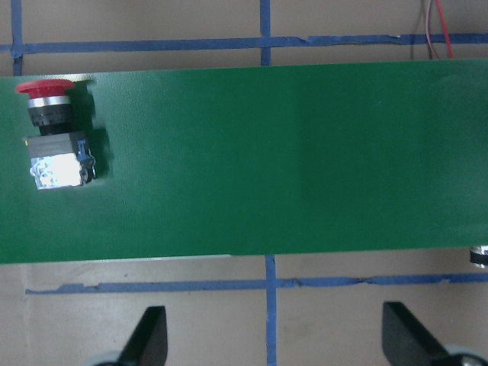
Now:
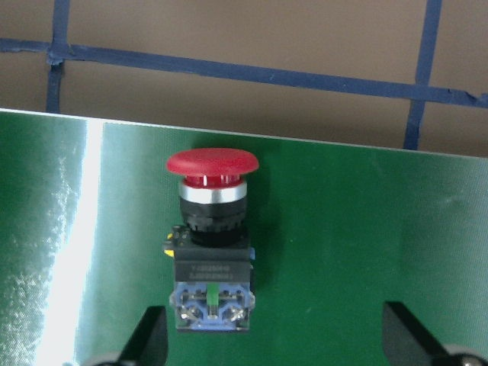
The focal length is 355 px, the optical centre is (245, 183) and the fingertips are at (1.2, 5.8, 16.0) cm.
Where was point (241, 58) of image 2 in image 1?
[141, 36]
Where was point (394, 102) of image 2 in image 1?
[249, 51]
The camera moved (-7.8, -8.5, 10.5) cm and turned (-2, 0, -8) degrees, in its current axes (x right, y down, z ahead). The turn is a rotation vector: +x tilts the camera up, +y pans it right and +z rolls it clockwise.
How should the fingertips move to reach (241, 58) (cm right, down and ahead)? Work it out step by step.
Same point in image 1: (141, 36)
Lens distortion: small
Without the rotation = (141, 36) rotated by (2, 0, 8) degrees = (162, 8)
Parallax in x = 162 - 241 = -79 px
Pixels from centre = 162 - 245 = -83 px
Depth = (focal length * move right - pixels from centre * move ahead) / parallax = (355 * (-7.8) - (-83) * 10.5) / (-79) = (-2769 - (-871.5)) / (-79) = -1897.5 / (-79) = 24.0 cm
Right of the camera = (x - centre x) * depth / focal length = (241 - 245) * 24.0 / 355 = -0.3 cm
Down from the camera = (y - centre y) * depth / focal length = (58 - 183) * 24.0 / 355 = -8.5 cm
From the fingertips = (right, down, depth) - fingertips = (-0.3, -8.5, 24.0) - (1.2, 5.8, 16.0) = (-1.5, -14.3, 8.0) cm
Between the fingers? no
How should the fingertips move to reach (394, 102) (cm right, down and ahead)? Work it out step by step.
Same point in image 1: (249, 51)
Lens distortion: small
Without the rotation = (249, 51) rotated by (2, 0, 8) degrees = (269, 39)
Parallax in x = 269 - 394 = -125 px
Pixels from centre = 269 - 245 = 24 px
Depth = (focal length * move right - pixels from centre * move ahead) / parallax = (355 * (-7.8) - 24 * 10.5) / (-125) = (-2769 - 252) / (-125) = -3021 / (-125) = 24.2 cm
Right of the camera = (x - centre x) * depth / focal length = (394 - 245) * 24.2 / 355 = 10.2 cm
Down from the camera = (y - centre y) * depth / focal length = (102 - 183) * 24.2 / 355 = -5.5 cm
From the fingertips = (right, down, depth) - fingertips = (10.2, -5.5, 24.2) - (1.2, 5.8, 16.0) = (9.0, -11.3, 8.2) cm
Between the fingers? no
